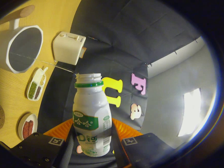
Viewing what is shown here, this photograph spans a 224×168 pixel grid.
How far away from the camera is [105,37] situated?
1091mm

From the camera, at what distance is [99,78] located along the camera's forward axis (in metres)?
0.101

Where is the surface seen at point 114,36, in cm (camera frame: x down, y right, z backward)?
(-82.3, 8.7, -107.8)

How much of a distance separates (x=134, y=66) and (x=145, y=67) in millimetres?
465

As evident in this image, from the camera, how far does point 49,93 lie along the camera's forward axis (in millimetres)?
622

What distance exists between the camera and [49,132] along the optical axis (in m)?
0.065

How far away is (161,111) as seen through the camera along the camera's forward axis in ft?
6.382

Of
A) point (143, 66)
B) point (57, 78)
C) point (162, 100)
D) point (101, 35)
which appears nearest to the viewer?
point (57, 78)

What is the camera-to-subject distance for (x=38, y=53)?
0.384 feet

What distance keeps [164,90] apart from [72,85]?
7.839 ft

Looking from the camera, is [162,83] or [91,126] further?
[162,83]

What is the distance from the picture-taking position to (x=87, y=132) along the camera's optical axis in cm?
8.8

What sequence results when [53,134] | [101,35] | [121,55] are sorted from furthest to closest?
[121,55]
[101,35]
[53,134]

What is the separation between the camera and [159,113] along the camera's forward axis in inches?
77.07

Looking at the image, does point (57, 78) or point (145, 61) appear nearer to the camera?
point (57, 78)

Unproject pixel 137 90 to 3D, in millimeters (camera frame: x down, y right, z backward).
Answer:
(118, 410, -1308)

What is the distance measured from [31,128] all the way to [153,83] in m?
2.913

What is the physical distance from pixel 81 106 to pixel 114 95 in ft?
3.098

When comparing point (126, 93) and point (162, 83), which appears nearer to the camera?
point (126, 93)

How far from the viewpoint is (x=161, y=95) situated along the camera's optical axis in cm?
215.2

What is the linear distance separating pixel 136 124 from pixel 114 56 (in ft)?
4.028

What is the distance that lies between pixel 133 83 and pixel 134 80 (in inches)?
2.95

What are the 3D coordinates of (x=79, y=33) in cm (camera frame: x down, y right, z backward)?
(-88.5, -43.9, -97.0)
